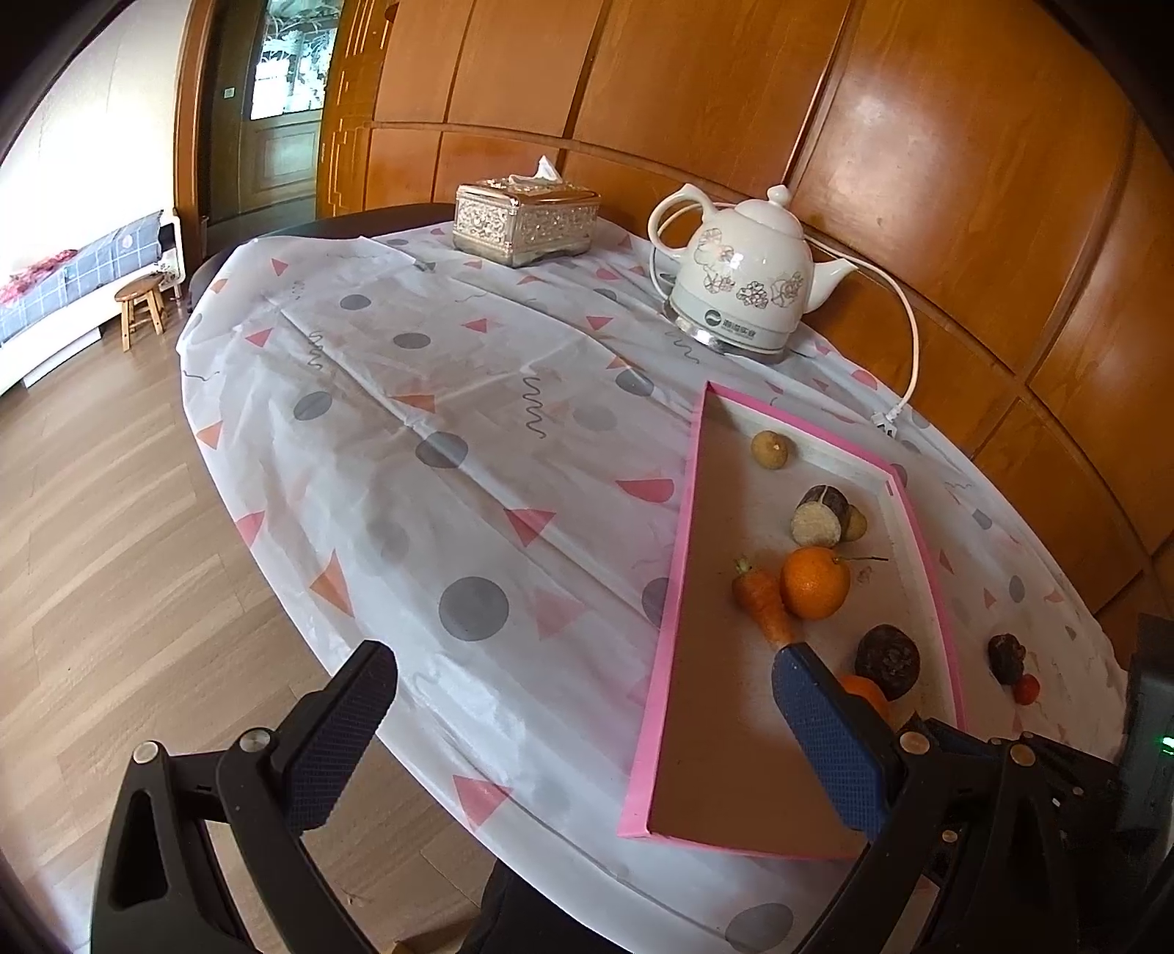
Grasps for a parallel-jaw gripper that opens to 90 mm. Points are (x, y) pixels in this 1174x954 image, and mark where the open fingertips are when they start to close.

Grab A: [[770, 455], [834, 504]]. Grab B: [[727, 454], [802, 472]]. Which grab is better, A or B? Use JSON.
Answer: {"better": "B", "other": "finger_hits_object"}

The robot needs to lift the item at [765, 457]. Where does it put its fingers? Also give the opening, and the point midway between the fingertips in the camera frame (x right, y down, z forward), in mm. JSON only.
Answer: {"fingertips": [[732, 433], [797, 484]], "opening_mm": 61, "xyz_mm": [132, -39, 309]}

